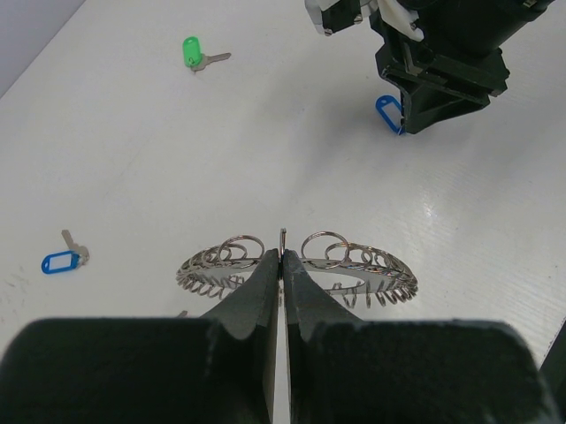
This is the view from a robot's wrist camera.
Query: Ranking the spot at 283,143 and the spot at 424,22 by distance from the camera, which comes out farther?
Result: The spot at 283,143
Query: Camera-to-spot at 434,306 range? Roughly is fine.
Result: 0.30 metres
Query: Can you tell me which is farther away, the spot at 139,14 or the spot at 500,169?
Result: The spot at 139,14
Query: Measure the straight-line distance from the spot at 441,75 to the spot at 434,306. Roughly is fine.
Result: 0.19 metres
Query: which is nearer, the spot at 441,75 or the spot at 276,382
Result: The spot at 276,382
